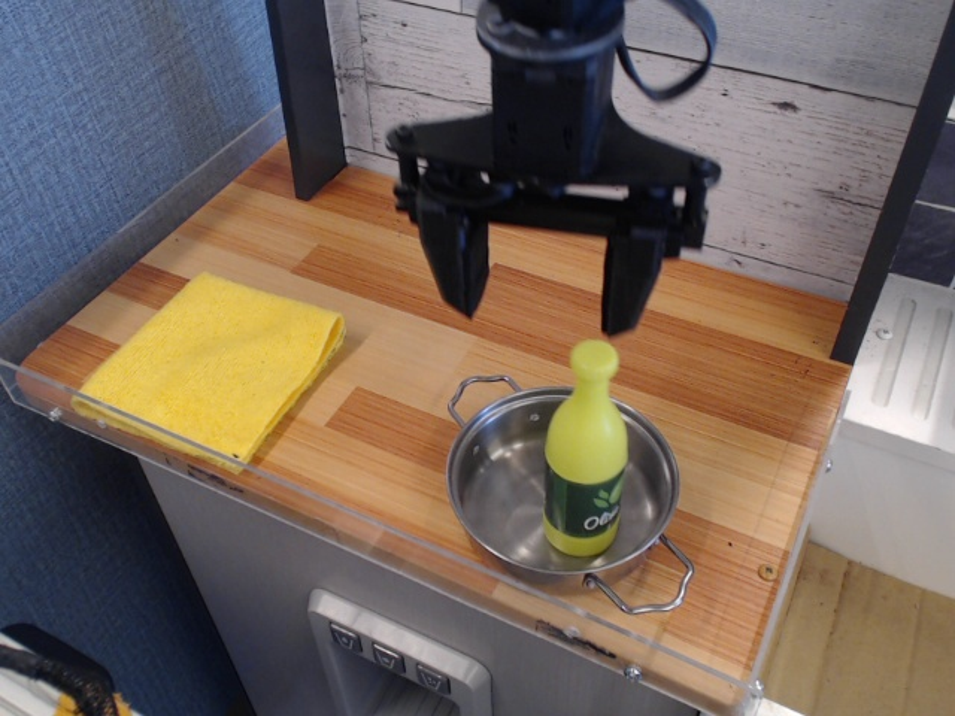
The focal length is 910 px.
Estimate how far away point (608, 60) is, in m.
0.269
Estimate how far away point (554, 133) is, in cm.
25.8
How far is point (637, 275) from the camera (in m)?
0.286
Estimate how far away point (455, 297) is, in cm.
31.8
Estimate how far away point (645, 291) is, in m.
0.291
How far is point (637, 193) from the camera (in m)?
0.290
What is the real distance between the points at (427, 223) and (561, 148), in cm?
5.4
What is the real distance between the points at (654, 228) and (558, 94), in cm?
5.3
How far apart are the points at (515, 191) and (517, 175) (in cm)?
2.3
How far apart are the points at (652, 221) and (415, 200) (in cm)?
7.8
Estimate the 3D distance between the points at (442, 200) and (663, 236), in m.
0.070
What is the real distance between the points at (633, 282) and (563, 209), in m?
0.032
